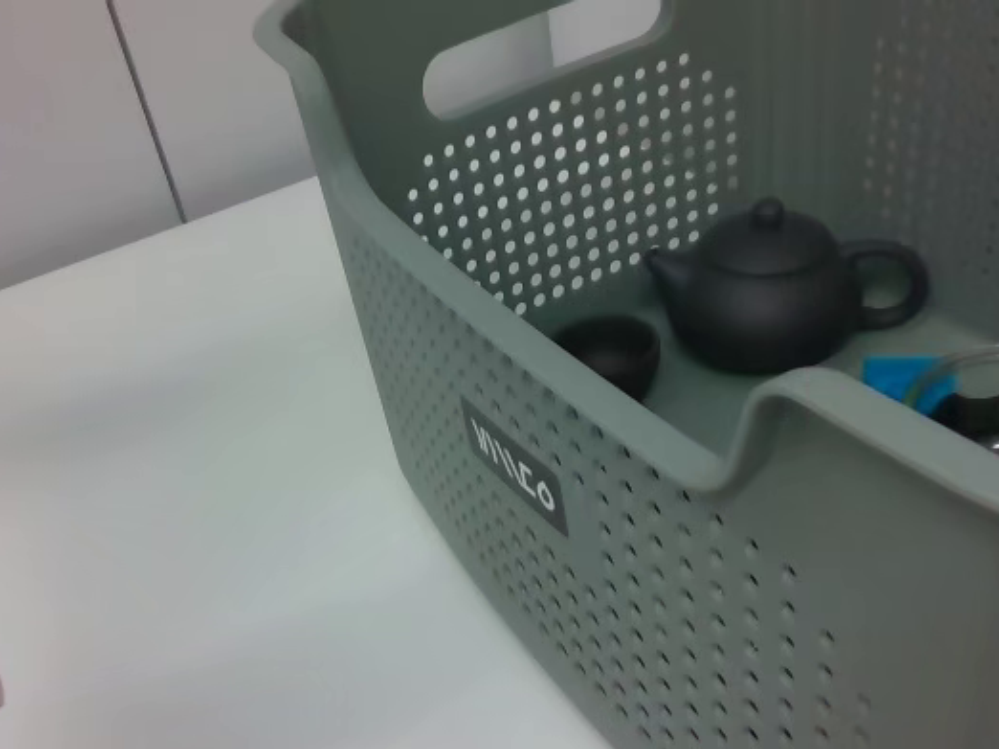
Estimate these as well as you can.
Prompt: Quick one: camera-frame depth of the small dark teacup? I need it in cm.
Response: about 51.0 cm

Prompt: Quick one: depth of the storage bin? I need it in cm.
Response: about 30.7 cm

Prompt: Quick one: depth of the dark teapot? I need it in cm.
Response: about 48.1 cm

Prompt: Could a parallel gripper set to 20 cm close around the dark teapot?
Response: yes

